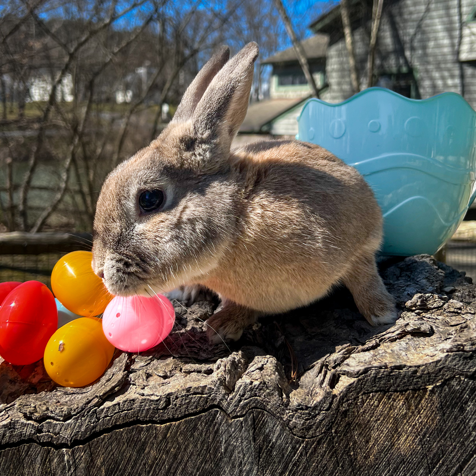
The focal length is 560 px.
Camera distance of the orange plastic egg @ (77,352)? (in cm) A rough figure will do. 39
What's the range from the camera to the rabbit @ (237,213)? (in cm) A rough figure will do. 40
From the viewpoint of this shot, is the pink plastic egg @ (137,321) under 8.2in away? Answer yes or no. no
